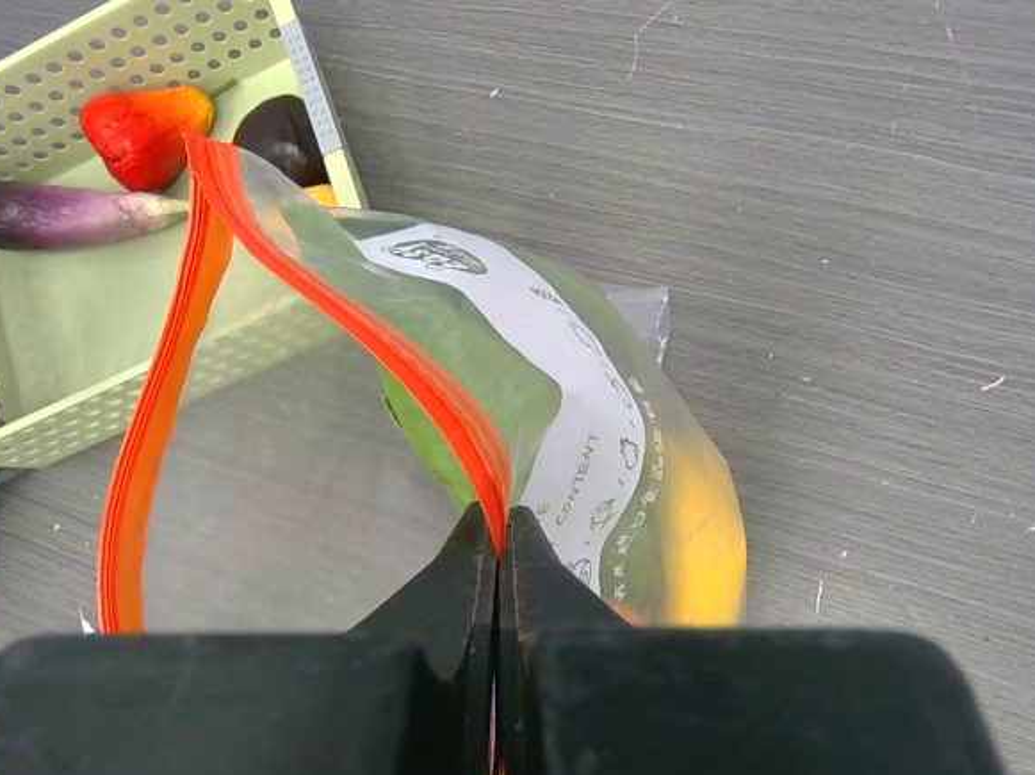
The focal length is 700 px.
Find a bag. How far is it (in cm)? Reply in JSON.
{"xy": [627, 481], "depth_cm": 18.3}
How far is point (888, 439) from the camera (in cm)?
35.4
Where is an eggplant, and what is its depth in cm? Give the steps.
Position in the image: (6, 214)
Endpoints: (65, 248), (69, 188)
Size in the image = sqrt((69 - 65)**2 + (248 - 188)**2) = 60 px
Physical size ~ 3.7 cm
Depth = focal length * physical size / size in the image = 700 * 3.7 / 60 = 43.2 cm
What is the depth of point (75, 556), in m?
0.443
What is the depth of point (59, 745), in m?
0.032
